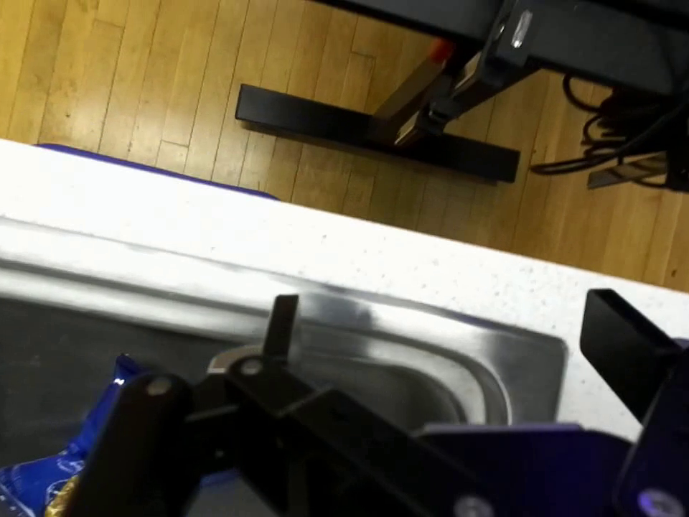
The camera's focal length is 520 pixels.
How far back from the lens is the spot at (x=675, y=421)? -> 8.7 cm
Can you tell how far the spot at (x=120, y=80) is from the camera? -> 112.3 cm
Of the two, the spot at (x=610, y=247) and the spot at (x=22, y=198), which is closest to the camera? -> the spot at (x=22, y=198)
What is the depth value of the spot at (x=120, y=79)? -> 112.3 cm
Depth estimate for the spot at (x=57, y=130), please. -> 111.0 cm
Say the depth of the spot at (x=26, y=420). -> 40.3 cm
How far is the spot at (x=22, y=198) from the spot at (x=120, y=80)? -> 97.1 cm
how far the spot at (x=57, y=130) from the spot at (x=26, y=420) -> 89.0 cm
